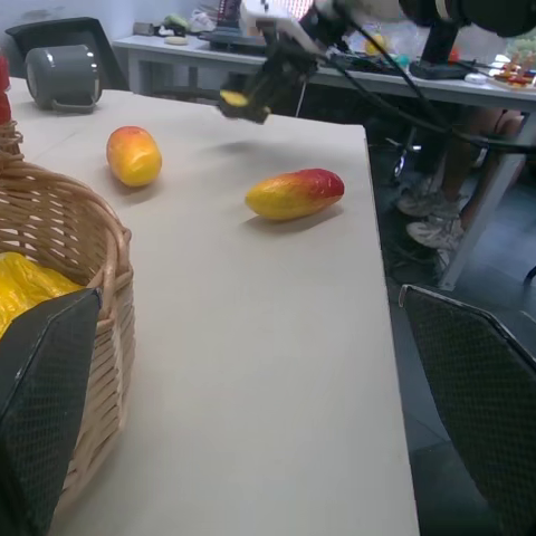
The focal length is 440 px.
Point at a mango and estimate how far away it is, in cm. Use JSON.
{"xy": [297, 194], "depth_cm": 42.3}
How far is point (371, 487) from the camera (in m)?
0.226
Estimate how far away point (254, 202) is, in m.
0.425
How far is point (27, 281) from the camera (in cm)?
25.4
